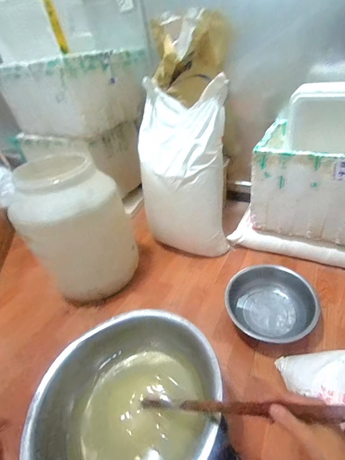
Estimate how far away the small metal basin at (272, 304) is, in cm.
98.9
